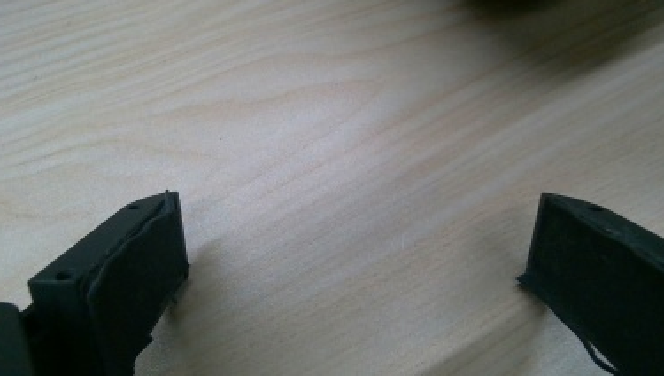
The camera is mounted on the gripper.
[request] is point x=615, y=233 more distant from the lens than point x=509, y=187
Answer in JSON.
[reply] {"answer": false}
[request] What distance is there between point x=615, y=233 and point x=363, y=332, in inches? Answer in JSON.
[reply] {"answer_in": 2.2}
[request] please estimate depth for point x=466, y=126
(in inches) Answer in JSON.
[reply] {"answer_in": 4.8}
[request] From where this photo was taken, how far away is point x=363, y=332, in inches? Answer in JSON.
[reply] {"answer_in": 3.7}
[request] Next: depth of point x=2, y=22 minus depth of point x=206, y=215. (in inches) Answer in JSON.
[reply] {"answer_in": 1.3}
